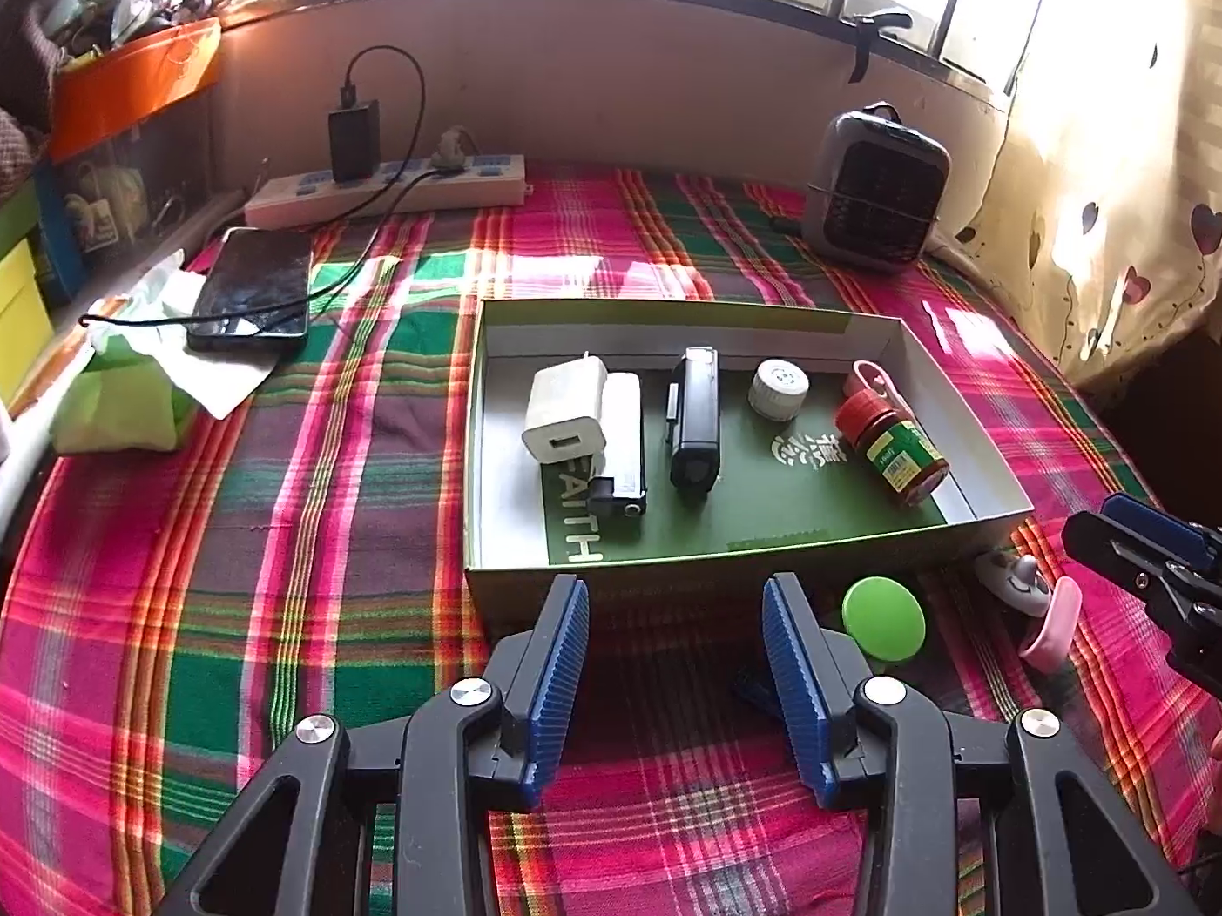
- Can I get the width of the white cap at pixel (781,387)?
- About 2.7 cm
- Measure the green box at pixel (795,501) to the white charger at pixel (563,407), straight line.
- About 10.8 cm
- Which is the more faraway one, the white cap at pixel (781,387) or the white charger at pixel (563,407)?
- The white cap
